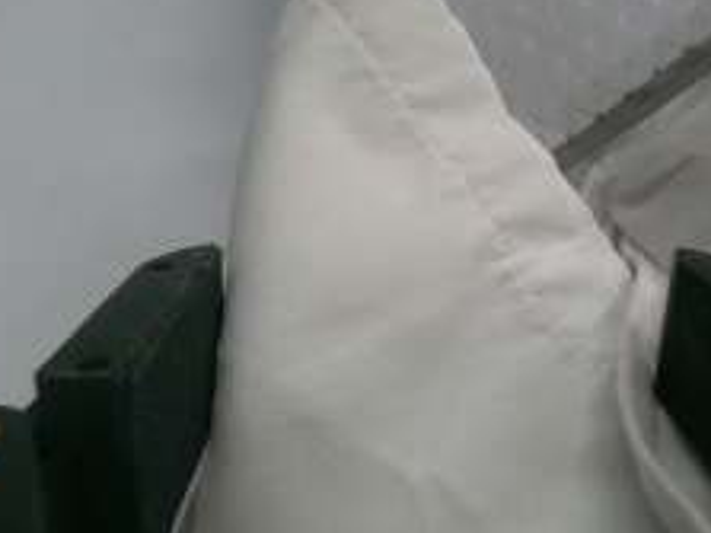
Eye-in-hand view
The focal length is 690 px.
The surface at (301,480) lies at roughly 3.3in from the camera.
The estimated depth of the surface at (409,62) from the camera is 4.4in.
Comparing how far the surface at (457,359) and the surface at (87,359) are from the camera, the nearer is the surface at (87,359).
The distance from the camera to the surface at (1,186) is 6.3in.
By my estimate, the surface at (157,282) is 3.5in from the camera.
The surface at (674,346) has a depth from the camera of 3.8in.
In the real scene, the surface at (301,480) and the surface at (409,62) are separated by 2.6in, point to point.
Taking depth into account, the surface at (87,359) and the surface at (457,359) are 1.8in apart.
